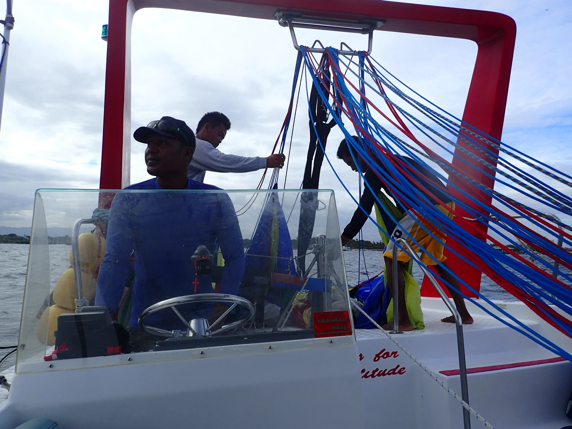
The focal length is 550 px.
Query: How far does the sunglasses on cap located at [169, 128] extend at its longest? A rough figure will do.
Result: 18 cm
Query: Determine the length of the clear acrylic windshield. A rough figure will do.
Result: 101 cm
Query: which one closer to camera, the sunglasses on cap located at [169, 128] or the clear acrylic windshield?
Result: the clear acrylic windshield
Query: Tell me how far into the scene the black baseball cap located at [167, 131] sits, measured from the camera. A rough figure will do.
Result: 227 cm
